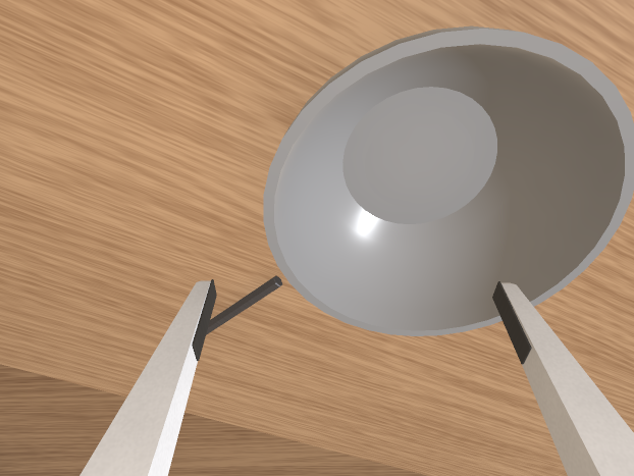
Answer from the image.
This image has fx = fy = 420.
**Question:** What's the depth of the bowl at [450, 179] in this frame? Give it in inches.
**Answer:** 5.8 in

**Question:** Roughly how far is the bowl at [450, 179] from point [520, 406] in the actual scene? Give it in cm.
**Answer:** 16.8 cm

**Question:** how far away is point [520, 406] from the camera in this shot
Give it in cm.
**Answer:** 24.3 cm

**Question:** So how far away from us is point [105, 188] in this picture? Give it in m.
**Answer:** 0.157 m

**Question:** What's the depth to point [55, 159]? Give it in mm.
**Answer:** 150 mm

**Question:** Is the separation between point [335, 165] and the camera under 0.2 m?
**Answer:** yep

